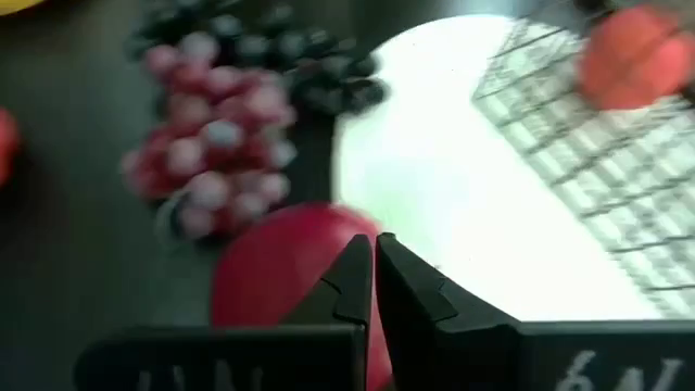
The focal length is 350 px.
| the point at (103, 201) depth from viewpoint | 19 centimetres |
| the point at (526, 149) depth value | 26 centimetres |
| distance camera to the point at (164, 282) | 18 centimetres |
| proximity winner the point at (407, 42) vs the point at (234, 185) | the point at (234, 185) |
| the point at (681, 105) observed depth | 33 centimetres |
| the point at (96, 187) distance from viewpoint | 19 centimetres |
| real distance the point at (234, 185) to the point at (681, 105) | 41 centimetres |
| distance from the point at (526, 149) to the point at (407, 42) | 13 centimetres |
